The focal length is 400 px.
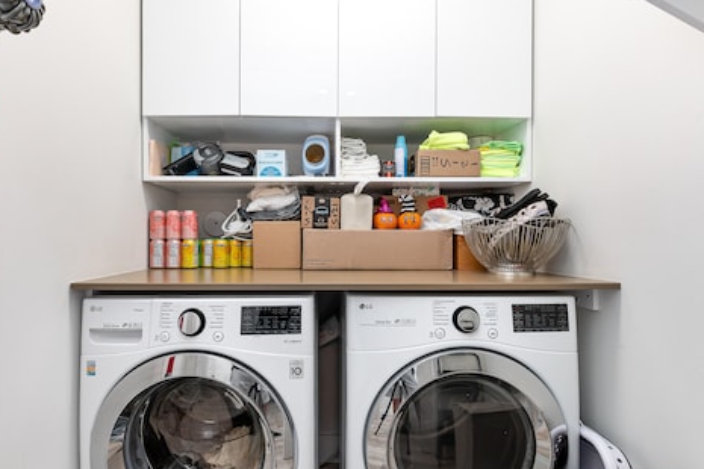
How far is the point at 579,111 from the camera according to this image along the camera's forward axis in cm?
153

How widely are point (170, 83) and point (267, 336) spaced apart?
1195 mm

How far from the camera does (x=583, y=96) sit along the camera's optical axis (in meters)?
1.50

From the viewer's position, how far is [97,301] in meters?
1.14

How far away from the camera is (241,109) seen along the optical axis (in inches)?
66.8

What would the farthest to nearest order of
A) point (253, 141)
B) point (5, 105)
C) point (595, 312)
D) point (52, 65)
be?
point (253, 141), point (595, 312), point (52, 65), point (5, 105)

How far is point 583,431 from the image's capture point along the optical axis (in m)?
1.31

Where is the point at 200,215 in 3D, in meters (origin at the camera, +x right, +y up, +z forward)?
(-0.83, 0.10, 2.09)

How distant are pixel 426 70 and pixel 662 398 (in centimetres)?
143

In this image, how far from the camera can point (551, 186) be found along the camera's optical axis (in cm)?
170

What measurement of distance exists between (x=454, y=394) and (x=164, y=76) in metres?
1.69

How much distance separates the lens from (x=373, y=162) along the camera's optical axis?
187cm

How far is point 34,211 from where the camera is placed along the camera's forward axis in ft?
3.12

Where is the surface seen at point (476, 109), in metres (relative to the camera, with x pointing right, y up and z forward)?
(0.53, 0.55, 1.80)

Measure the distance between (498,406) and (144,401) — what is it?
112 cm

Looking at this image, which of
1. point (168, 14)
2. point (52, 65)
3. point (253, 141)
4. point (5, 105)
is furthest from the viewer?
point (253, 141)

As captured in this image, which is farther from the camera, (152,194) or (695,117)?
(152,194)

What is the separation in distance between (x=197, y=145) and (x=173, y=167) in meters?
0.16

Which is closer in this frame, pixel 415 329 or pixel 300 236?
pixel 415 329

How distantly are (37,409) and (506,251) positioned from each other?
153 centimetres

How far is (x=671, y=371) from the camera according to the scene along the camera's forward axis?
1133mm

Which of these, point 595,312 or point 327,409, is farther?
point 327,409

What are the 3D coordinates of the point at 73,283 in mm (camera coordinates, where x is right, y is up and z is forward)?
(-828, -146, 1105)
